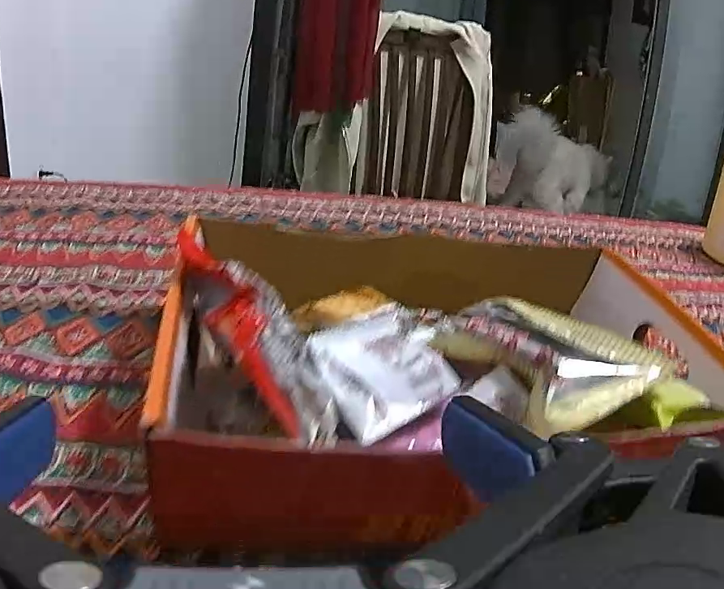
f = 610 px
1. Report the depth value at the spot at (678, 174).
The camera is 99.7 inches from the spot at (678, 174).
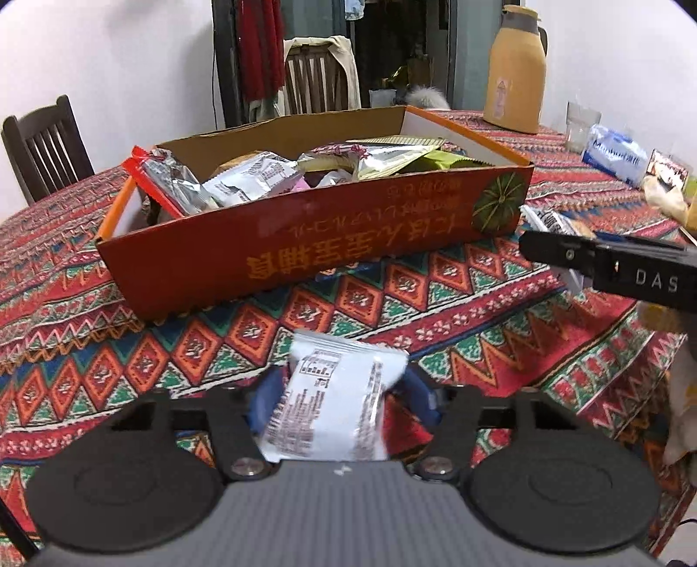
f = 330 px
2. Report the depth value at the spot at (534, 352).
The camera is 6.9 inches from the spot at (534, 352).
